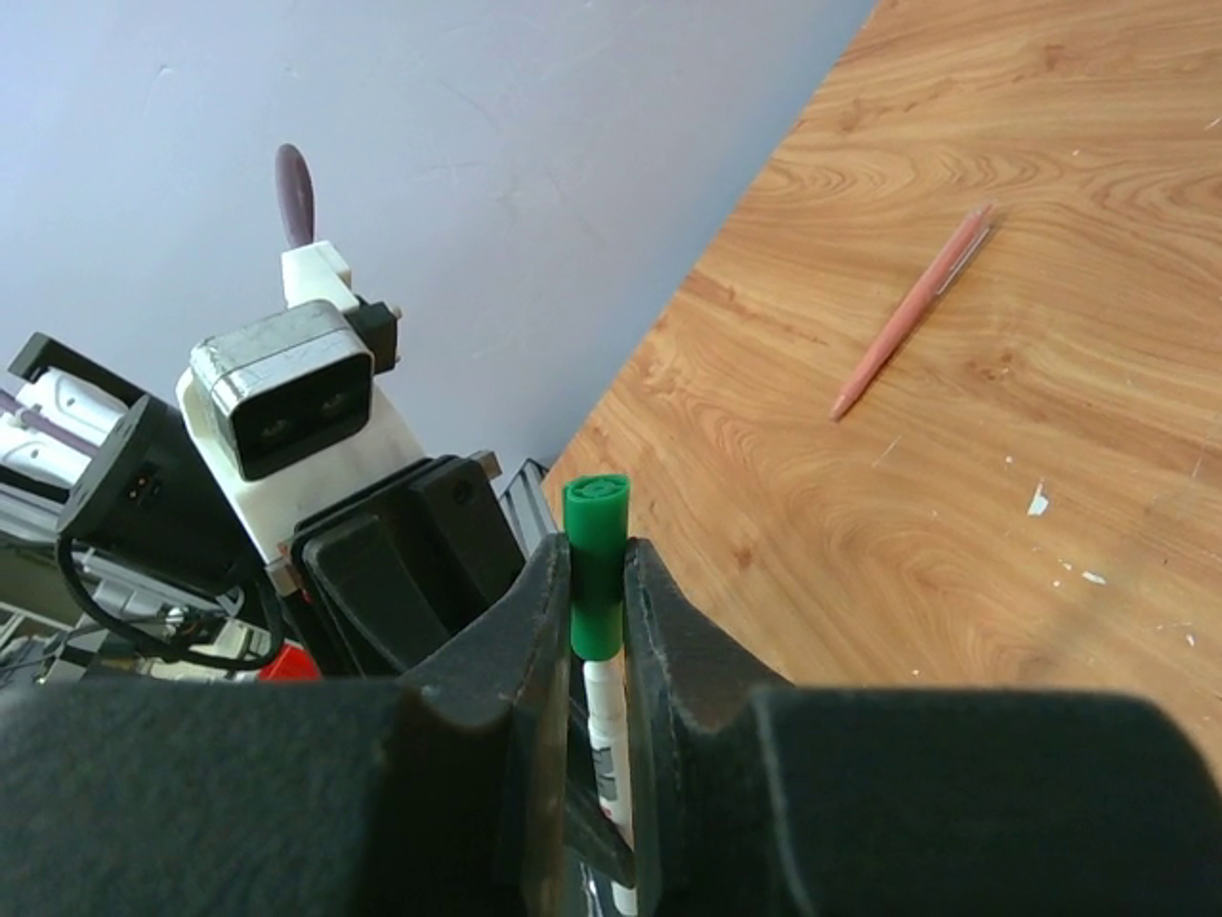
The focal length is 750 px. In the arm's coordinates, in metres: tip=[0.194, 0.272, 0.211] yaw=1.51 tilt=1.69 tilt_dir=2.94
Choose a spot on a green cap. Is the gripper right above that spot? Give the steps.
Green cap: pixel (596, 501)
Going straight down, the gripper lands at: (1080, 847)
Gap right in the image ≈ 0.018 m (as if seen from straight overhead; perspective puts the point's pixel left of the landing spot)
Gap up in the image ≈ -0.007 m (as if seen from straight overhead; perspective puts the point's pixel above the landing spot)
Image right, in the arm's axes = (cos(yaw), sin(yaw)) = (cos(1.51), sin(1.51)) = (0.061, 0.998)
Image up, in the arm's axes = (-sin(yaw), cos(yaw)) = (-0.998, 0.061)
Move = gap right × image right + gap up × image up = 0.018 × (0.061, 0.998) + (-0.007) × (-0.998, 0.061) = (0.008, 0.018) m
Goal = tip + move = (0.194, 0.272) + (0.008, 0.018) = (0.202, 0.290) m
Length of the move = √(0.008² + 0.018²) = 0.01970 m
Lined up (within 0.02 m)? 0.01970 < 0.02, so yes
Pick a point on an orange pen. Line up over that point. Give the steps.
Orange pen: pixel (957, 253)
Going straight down, the gripper lands at: (1080, 847)
Gap right in the image ≈ 0.084 m (as if seen from straight overhead; perspective puts the point's pixel left of the landing spot)
Gap up in the image ≈ 0.284 m
Image right, in the arm's axes = (cos(yaw), sin(yaw)) = (cos(1.51), sin(1.51)) = (0.061, 0.998)
Image up, in the arm's axes = (-sin(yaw), cos(yaw)) = (-0.998, 0.061)
Move = gap right × image right + gap up × image up = 0.084 × (0.061, 0.998) + 0.284 × (-0.998, 0.061) = (-0.278, 0.101) m
Goal = tip + move = (0.194, 0.272) + (-0.278, 0.101) = (-0.084, 0.373) m
Length of the move = √((-0.278)² + 0.101²) = 0.296 m
Lined up already (within 0.02 m)? 0.296 ≥ 0.02, so no
